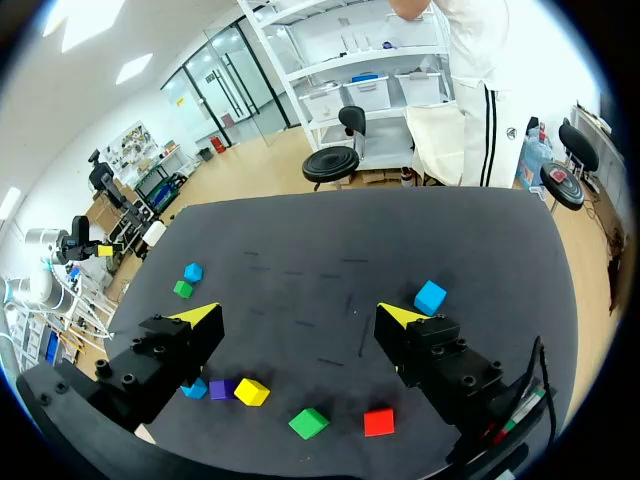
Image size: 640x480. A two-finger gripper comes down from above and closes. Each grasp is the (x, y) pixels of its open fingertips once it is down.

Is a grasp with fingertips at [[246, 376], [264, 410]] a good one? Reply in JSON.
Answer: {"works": true}

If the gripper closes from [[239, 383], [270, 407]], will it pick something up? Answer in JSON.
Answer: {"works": true}

